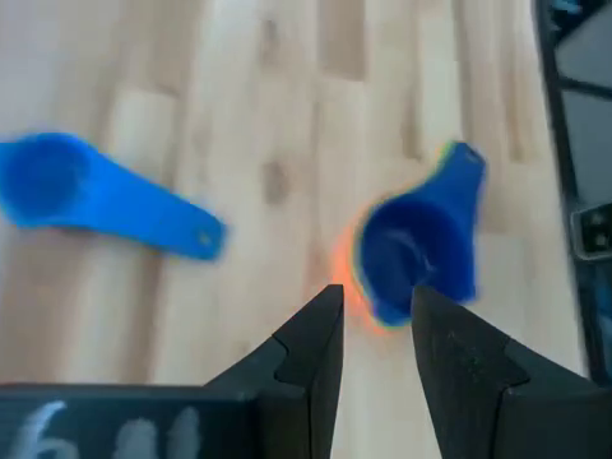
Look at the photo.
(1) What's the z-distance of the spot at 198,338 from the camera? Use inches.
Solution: 10.1in.
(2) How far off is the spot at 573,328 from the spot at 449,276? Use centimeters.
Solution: 14.8cm.
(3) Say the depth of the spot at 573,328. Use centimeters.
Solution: 31.2cm.
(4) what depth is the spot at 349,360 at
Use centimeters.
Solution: 27.1cm.
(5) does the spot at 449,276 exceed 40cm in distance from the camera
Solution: No.
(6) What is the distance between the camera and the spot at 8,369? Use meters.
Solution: 0.235m.
